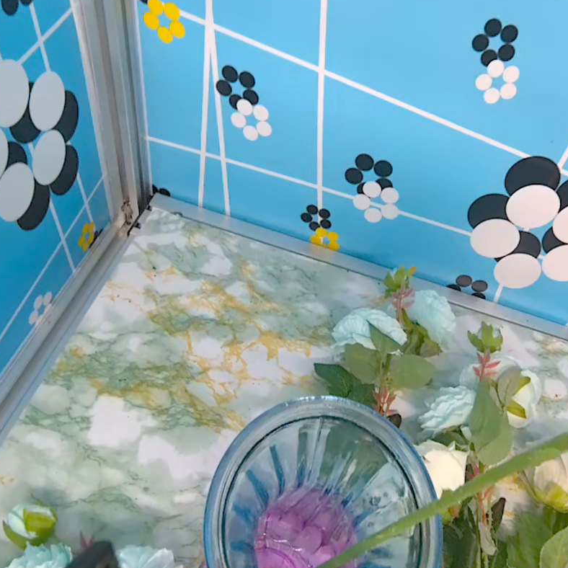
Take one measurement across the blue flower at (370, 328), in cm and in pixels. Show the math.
Physical size ≈ 6.8 cm
Edges: (333, 331), (401, 326)
Apparent size = sqrt((401 - 333)^2 + (331 - 326)^2) = 68 px
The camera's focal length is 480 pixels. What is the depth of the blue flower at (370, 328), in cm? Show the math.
Depth = focal length * physical size / apparent size = 480 * 6.8 / 68 = 48.0 cm
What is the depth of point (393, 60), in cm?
44.7
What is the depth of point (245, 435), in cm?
20.7
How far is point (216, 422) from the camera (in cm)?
44.2
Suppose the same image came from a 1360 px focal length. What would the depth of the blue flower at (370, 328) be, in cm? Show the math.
Depth = focal length * physical size / apparent size = 1360 * 6.8 / 68 = 136.0 cm
